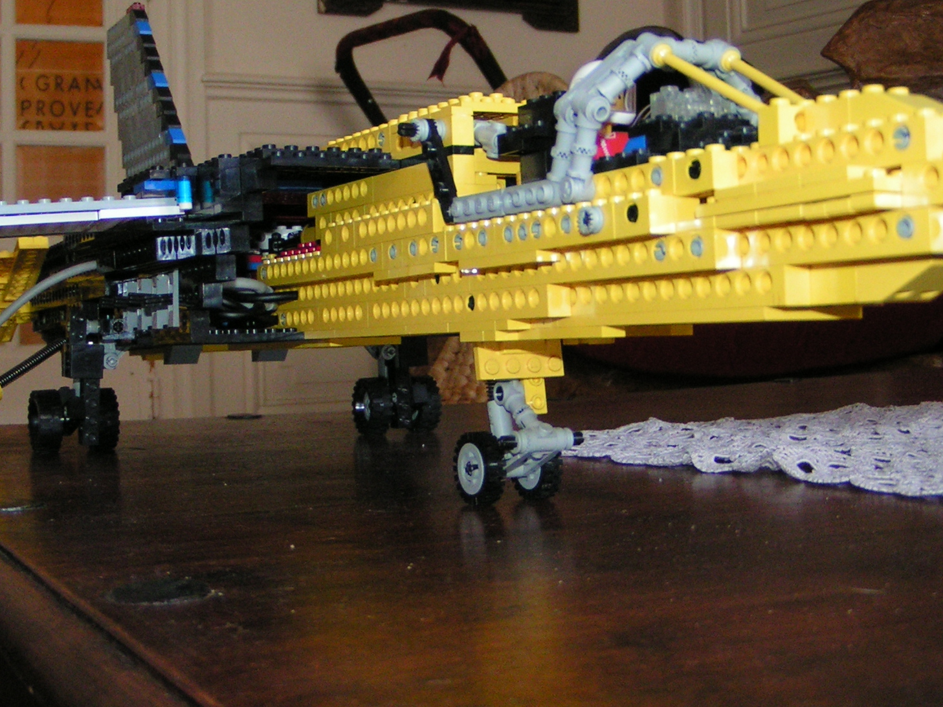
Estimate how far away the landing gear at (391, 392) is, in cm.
77.0
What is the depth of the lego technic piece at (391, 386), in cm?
77.0
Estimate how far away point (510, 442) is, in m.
0.470
